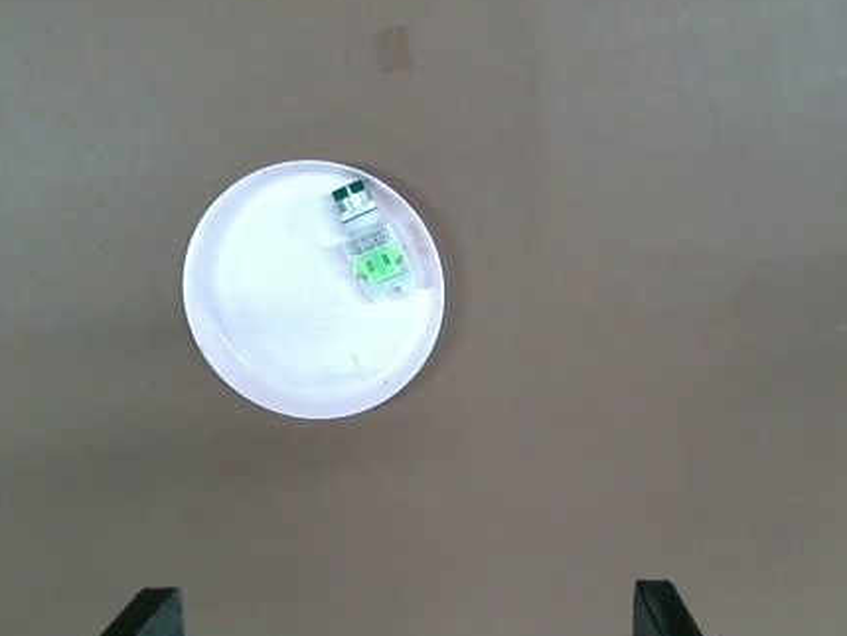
In the approach direction, what's the distance between the fingertips and the pink plate seen at (277, 322)? Tell me briefly.
39.8 cm from the fingertips.

In the gripper frame, where vertically is the pink plate seen at (277, 322) compared with the gripper's line of pointing? Tell me briefly.
I'd say 1.9 cm up.

Which way to the pink plate seen at (277, 322) from the tool tip, left or right? Tell me briefly.
From what I can see, left.

